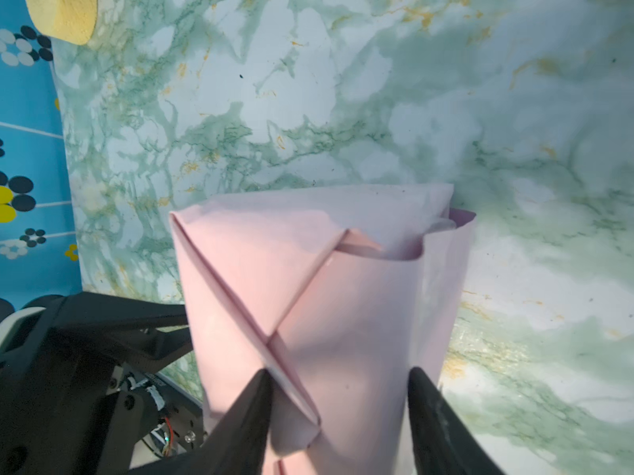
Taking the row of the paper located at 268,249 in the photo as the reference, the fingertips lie below it.
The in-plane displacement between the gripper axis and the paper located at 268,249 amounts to 2.0 centimeters left and 4.7 centimeters up.
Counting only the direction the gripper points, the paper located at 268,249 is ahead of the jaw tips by 0.7 centimeters.
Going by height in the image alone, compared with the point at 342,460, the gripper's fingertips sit higher.
